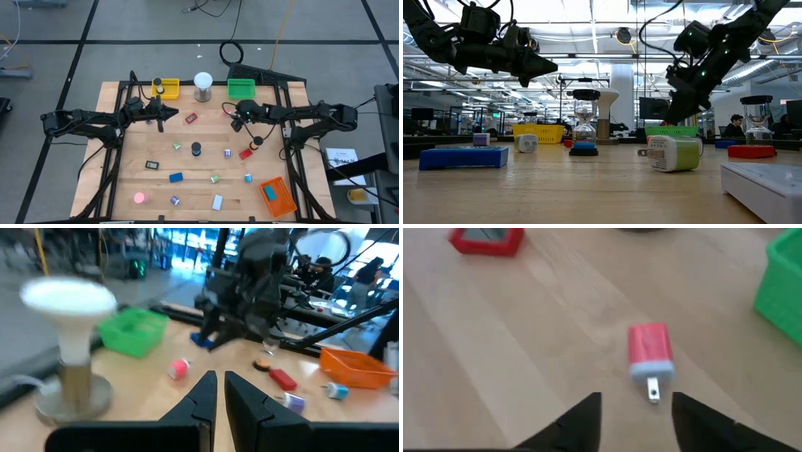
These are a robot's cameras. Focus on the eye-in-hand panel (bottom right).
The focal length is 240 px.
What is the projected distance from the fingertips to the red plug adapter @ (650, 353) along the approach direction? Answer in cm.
4.7 cm
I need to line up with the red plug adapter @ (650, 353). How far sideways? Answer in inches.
right by 0.5 in
